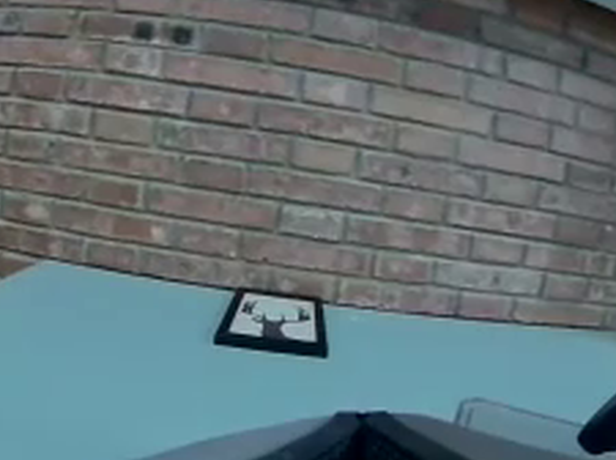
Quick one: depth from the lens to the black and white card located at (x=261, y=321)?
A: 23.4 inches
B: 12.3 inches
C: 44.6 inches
A
